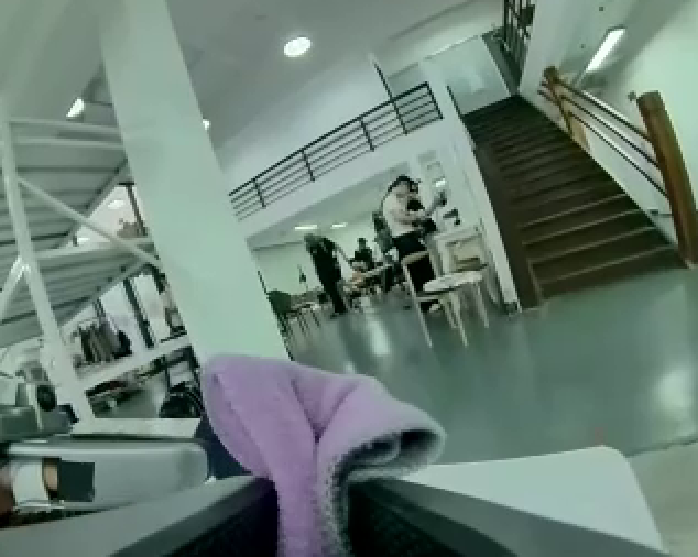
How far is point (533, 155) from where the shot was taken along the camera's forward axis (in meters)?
3.96

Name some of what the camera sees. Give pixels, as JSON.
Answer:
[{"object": "cloth", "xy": [300, 549]}]

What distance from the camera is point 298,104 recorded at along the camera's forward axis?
272.68 inches

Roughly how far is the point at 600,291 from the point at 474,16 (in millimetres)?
7171

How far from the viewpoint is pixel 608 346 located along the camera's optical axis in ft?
4.75

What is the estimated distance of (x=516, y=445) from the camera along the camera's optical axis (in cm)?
107.4

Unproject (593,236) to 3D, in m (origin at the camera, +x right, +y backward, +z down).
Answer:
(2.134, -2.596, -0.396)

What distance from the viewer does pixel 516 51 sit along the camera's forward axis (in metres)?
4.99

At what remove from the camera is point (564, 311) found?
6.921 ft

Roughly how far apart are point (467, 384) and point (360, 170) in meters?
5.35

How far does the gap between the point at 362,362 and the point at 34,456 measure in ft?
8.79

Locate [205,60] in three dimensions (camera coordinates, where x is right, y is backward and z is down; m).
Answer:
(-2.463, -5.117, -3.973)

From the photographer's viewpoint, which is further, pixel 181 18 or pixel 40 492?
pixel 181 18

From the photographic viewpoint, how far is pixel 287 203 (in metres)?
6.65

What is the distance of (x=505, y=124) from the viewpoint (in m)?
5.05

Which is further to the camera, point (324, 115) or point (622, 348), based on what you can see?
point (324, 115)

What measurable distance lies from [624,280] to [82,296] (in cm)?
365.6
